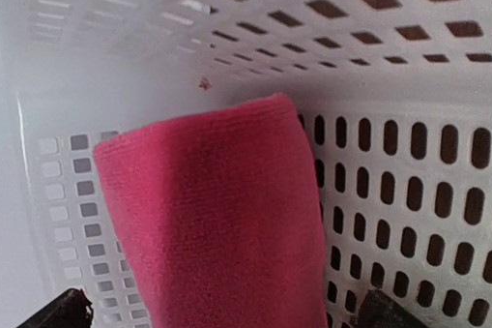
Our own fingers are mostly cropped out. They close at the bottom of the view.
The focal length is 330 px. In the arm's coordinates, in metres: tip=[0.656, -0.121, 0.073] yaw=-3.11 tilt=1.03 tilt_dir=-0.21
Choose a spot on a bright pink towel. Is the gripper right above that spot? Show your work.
Bright pink towel: at (231, 316)
Where the gripper would land: (222, 314)
Offset right in the image ~ 0.006 m
Offset up in the image ~ 0.003 m
Image right, in the arm's axes = (cos(yaw), sin(yaw)) = (cos(-3.11), sin(-3.11)) = (-1.000, -0.032)
Image up, in the arm's axes = (-sin(yaw), cos(yaw)) = (0.032, -1.000)
Move = offset right * image right + offset up * image up = 0.006 * (-1.000, -0.032) + 0.003 * (0.032, -1.000) = (-0.006, -0.003) m
New position = tip + move = (0.656, -0.121) + (-0.006, -0.003) = (0.650, -0.124) m
Distance to move = sqrt((-0.006)**2 + (-0.003)**2) = 0.007 m
Lined up (within 0.02 m)? 0.007 < 0.02, so yes
